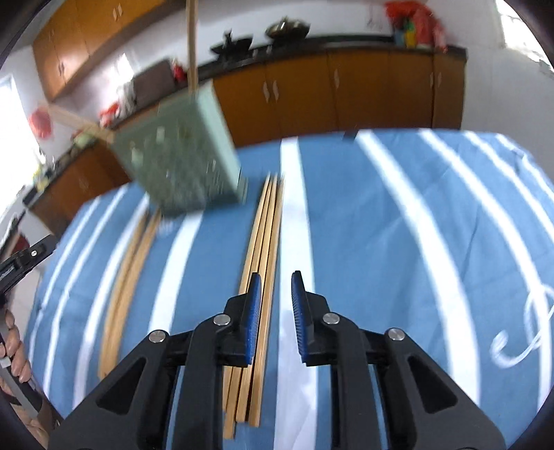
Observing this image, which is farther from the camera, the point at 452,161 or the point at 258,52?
the point at 258,52

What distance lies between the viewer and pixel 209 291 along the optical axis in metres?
0.185

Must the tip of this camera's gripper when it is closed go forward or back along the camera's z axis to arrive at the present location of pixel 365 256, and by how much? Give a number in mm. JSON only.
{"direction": "forward", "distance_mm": 45}

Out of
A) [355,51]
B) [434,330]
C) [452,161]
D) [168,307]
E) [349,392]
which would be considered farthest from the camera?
[355,51]

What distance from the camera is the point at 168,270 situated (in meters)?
0.214

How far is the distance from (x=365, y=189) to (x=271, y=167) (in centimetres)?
13.8

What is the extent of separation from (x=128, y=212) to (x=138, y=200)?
31 millimetres

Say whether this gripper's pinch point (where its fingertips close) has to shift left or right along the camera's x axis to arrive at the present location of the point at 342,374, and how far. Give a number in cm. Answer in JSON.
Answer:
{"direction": "right", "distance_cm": 1.8}

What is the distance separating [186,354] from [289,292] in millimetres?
115

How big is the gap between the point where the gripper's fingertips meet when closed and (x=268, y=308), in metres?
0.044

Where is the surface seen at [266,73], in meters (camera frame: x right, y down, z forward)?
(-0.062, -0.878, 1.013)

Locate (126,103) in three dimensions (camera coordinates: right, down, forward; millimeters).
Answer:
(-1384, -1120, 1365)

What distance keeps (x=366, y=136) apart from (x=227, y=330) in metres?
0.352

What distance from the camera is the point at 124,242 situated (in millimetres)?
271

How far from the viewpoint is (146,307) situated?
0.184 metres

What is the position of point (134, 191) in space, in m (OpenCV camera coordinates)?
(-0.305, -0.070, 0.380)

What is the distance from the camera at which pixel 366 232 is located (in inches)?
7.55

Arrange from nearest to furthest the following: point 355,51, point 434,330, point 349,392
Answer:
point 349,392 < point 434,330 < point 355,51

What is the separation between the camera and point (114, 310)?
0.183m

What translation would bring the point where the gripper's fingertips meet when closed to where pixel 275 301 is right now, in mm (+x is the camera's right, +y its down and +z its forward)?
(-3, 26, 38)

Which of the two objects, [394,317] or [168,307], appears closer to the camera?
[394,317]

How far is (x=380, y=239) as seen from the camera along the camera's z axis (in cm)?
18.3

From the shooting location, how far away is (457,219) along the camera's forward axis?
0.559 feet

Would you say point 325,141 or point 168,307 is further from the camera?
point 325,141

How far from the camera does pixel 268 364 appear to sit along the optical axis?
0.433ft

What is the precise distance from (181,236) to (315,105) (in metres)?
1.249

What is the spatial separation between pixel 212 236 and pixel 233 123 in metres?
1.219
